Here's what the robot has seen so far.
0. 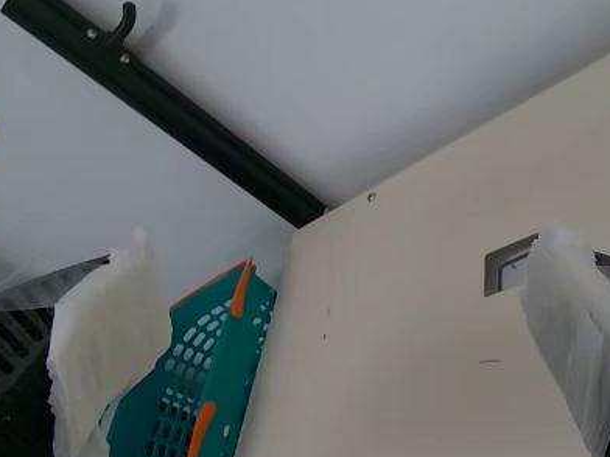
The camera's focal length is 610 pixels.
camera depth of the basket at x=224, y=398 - 76.9 centimeters
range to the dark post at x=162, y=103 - 85.2 centimeters
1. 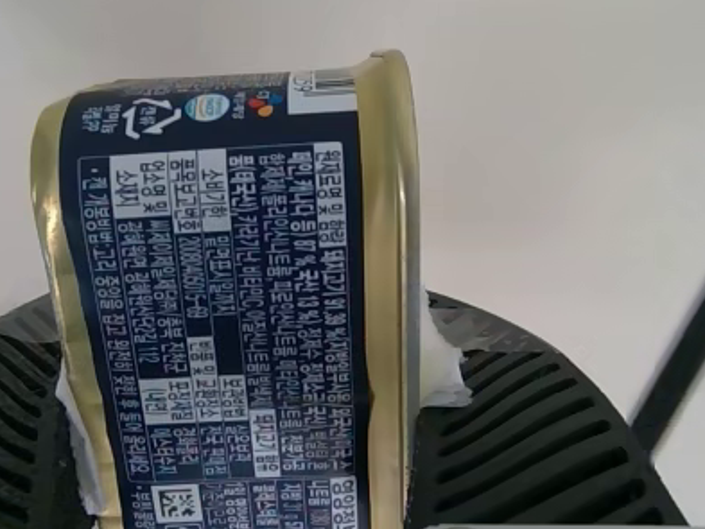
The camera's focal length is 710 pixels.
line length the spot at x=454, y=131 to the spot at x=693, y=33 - 9.2 centimeters
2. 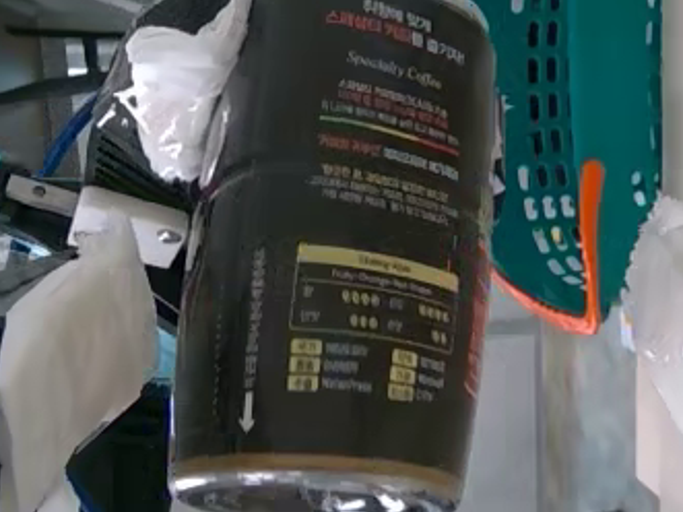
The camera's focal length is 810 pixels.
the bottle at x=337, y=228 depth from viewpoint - 16.3 centimeters
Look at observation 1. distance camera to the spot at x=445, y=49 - 24.5 centimeters
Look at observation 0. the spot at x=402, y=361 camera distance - 60.6 centimeters
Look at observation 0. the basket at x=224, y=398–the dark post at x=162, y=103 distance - 39.6 centimeters
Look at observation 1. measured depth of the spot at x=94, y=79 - 22.7 centimeters
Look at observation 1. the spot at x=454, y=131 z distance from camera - 25.1 centimeters
